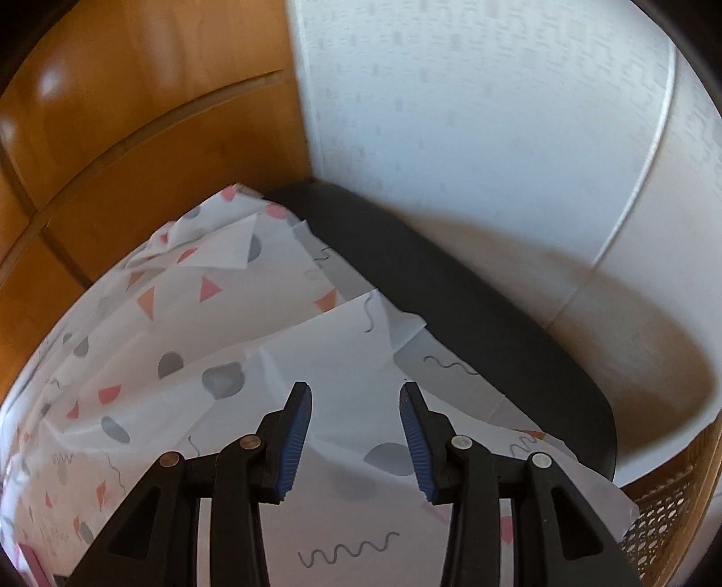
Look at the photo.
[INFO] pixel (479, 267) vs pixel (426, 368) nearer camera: pixel (426, 368)
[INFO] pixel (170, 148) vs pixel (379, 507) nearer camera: pixel (379, 507)
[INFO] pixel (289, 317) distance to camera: 24 centimetres
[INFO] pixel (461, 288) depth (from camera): 25 centimetres
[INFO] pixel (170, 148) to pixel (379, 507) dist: 42 centimetres
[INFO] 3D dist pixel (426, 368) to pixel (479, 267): 14 centimetres
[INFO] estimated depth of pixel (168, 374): 21 centimetres
